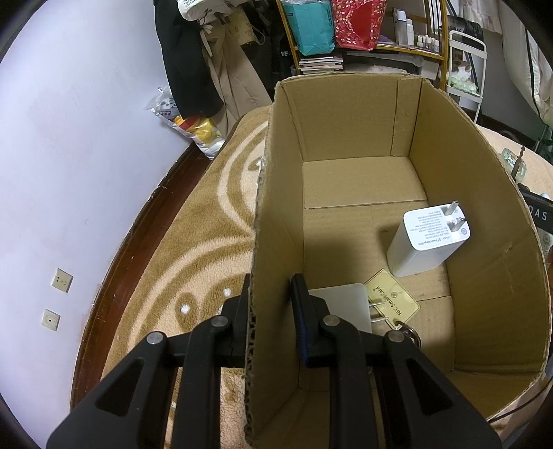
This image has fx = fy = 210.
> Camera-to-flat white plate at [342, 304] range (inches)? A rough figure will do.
5 inches
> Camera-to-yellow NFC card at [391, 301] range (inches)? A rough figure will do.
6 inches
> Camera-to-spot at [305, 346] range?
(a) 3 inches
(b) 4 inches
a
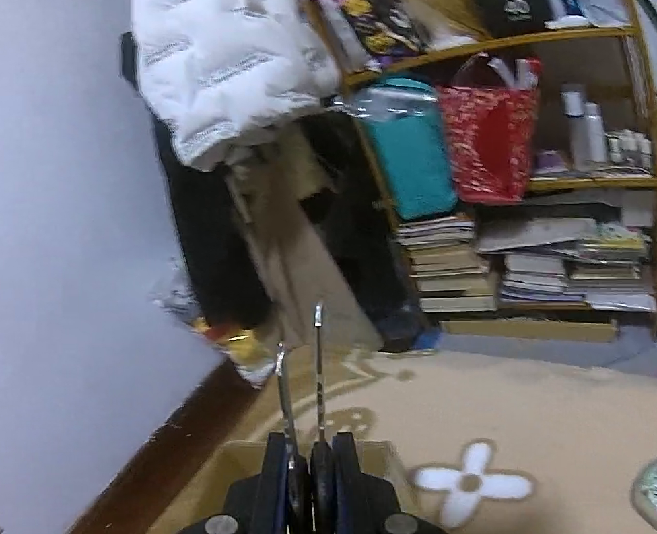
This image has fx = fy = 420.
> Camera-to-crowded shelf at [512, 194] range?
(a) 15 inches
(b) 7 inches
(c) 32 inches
c
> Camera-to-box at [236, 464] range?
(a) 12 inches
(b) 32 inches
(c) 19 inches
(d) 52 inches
a
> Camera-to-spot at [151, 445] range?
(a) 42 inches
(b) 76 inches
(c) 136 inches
a
